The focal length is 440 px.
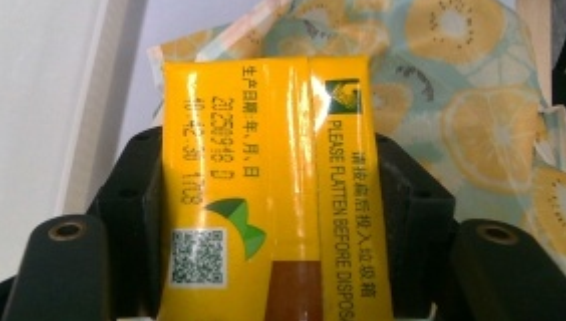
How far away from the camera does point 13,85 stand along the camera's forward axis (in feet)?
0.898

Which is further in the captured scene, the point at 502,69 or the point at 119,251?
the point at 502,69

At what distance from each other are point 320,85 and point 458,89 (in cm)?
13.6

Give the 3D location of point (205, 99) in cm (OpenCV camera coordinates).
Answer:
(-1.7, -1.3, 9.5)

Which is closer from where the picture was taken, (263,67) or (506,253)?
(506,253)

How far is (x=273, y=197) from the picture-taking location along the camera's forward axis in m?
0.089

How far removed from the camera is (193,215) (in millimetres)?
87

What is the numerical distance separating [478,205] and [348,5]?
11.7cm

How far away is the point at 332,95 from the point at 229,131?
24 mm

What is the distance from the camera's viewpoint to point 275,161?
0.092 metres

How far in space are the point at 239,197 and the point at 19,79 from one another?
25.9cm

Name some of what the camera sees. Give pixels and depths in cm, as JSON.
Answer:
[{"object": "carton", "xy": [265, 233], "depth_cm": 8.7}, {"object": "bag", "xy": [484, 121], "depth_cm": 20.0}]

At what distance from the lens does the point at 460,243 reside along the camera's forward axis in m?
0.078

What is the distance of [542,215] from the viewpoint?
0.648 ft

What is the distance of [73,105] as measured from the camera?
0.895ft

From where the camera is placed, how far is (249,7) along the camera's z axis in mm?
293

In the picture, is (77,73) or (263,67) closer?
(263,67)

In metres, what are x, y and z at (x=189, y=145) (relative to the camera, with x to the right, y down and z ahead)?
(-0.020, -0.003, 0.092)
